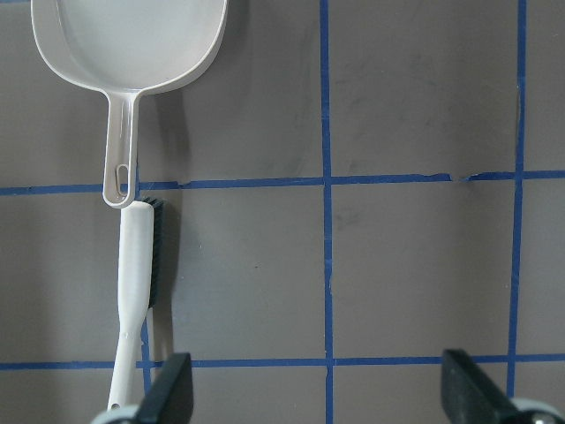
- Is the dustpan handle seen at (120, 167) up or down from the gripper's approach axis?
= Up.
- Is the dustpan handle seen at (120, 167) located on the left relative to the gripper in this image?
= Yes.
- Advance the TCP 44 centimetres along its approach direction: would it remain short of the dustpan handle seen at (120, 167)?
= No.
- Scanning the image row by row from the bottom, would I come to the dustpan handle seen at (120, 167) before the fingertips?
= No.
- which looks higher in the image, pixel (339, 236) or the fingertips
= Pixel (339, 236).
